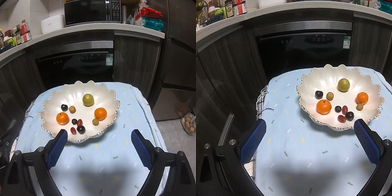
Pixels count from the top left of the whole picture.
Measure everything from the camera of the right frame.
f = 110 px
I'd like to know the width of the green round fruit seen at (x=343, y=84).
0.047 m
Between the white scalloped bowl seen at (x=366, y=82) and the green round fruit seen at (x=343, y=84), what's the distance?
0.096 m
Checking: how far is the light blue cloth seen at (x=304, y=144) from my camera right now?
0.259 m
Say how far the dark built-in oven seen at (x=304, y=47) is from the light blue cloth seen at (x=304, y=144).
0.531 m
